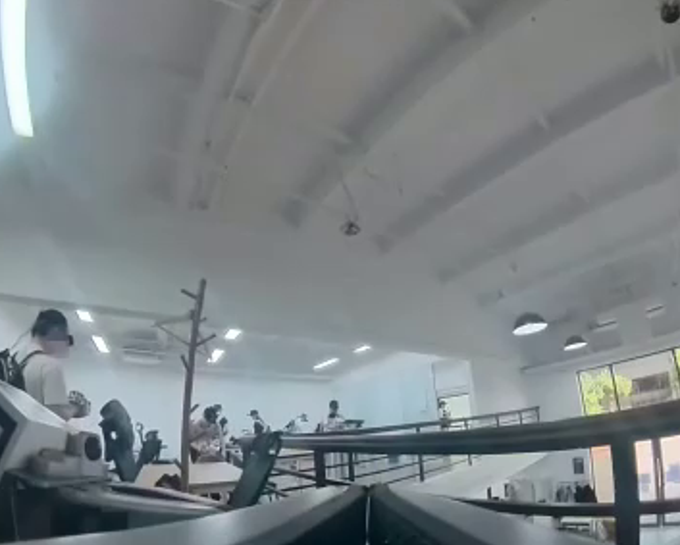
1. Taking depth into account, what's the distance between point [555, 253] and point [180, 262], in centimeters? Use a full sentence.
The real-world distance between point [555, 253] and point [180, 262] is approximately 552.8 cm.
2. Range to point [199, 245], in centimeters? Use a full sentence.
From where the picture was taken, point [199, 245] is about 350.8 cm away.
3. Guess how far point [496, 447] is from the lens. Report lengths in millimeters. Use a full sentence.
Point [496, 447] lies at roughly 654 mm from the camera.
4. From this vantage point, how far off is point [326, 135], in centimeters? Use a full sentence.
Point [326, 135] sits 302.0 cm from the camera.
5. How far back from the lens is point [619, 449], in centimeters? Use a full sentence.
The depth of point [619, 449] is 39.5 cm.
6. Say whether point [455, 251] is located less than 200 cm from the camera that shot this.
no
